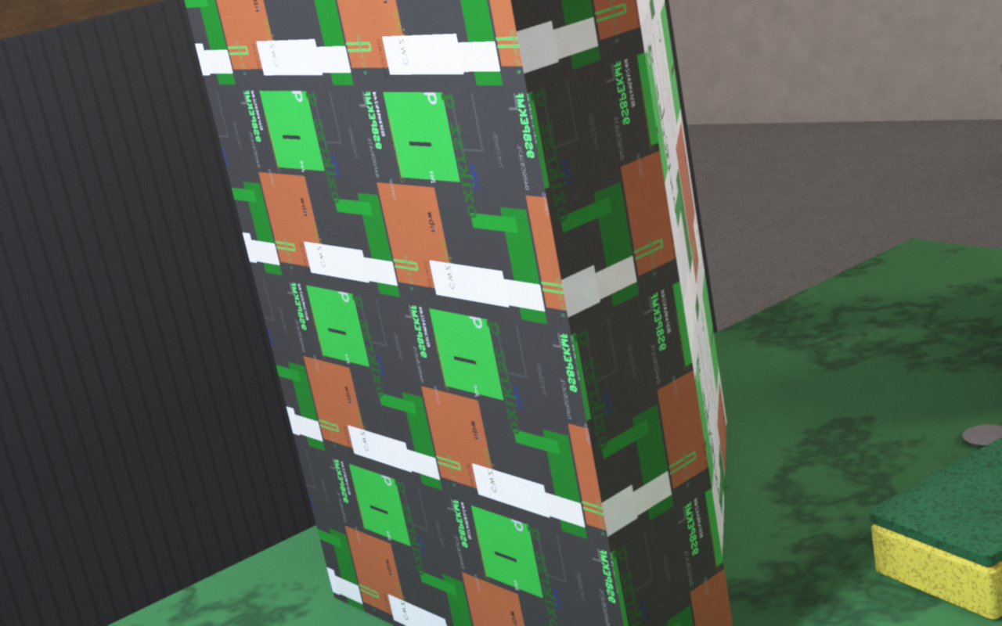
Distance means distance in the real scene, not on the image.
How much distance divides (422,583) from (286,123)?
18.7 cm

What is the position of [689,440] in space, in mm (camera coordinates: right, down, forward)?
(64, 43, 490)

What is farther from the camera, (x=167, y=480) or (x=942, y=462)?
(x=167, y=480)

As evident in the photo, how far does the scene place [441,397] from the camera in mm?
513

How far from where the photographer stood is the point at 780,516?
0.63m

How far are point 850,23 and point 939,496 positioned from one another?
159.54 inches

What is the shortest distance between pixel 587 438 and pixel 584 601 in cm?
6.7

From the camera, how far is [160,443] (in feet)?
2.89

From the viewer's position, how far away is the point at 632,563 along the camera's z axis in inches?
18.83

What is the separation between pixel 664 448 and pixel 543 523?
1.94 inches

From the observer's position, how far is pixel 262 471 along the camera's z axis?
0.93 m

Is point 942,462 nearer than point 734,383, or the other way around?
point 942,462

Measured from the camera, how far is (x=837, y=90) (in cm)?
450.6

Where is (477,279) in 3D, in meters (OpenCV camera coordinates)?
(-0.008, -0.011, 0.473)

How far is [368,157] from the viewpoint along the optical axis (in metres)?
0.49

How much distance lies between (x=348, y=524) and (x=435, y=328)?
0.439 feet

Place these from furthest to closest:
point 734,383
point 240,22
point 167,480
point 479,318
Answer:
1. point 167,480
2. point 734,383
3. point 240,22
4. point 479,318

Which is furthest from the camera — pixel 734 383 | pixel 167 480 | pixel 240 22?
pixel 167 480

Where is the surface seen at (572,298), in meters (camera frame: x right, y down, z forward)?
(0.022, -0.004, 0.445)

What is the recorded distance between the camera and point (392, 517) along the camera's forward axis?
56.9 cm

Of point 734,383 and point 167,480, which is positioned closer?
point 734,383

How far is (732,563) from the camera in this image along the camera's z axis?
1.962 feet

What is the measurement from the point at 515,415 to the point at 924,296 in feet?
1.44
